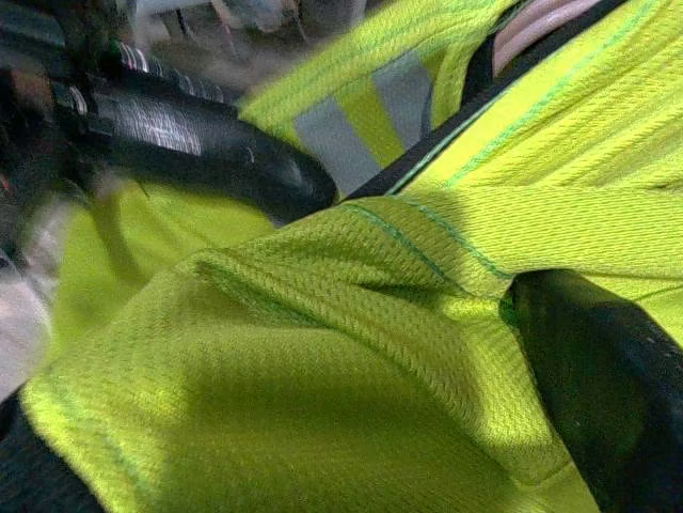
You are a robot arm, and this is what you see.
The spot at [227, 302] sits 2.9 inches from the camera.
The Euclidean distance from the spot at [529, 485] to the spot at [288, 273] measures 2.4 inches.
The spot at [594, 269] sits 3.2 inches from the camera.
